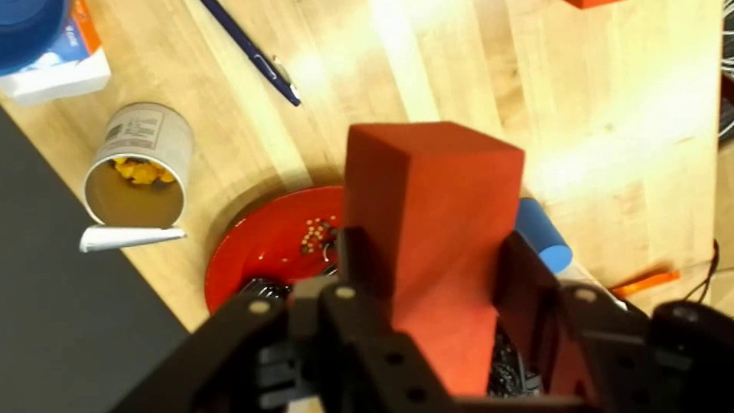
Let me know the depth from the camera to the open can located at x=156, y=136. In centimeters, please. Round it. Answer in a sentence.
Relative to the camera, the open can located at x=156, y=136 sits at a depth of 43 cm.
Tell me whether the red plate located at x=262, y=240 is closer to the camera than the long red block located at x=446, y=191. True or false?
False.
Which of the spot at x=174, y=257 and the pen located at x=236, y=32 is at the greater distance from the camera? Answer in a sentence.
Between the spot at x=174, y=257 and the pen located at x=236, y=32, the greater distance from the camera belongs to the spot at x=174, y=257.
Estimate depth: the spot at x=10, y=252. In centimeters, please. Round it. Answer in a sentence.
In camera coordinates, the spot at x=10, y=252 has a depth of 170 cm.
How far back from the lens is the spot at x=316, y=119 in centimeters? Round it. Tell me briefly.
The camera depth at the spot at x=316, y=119 is 50 cm.
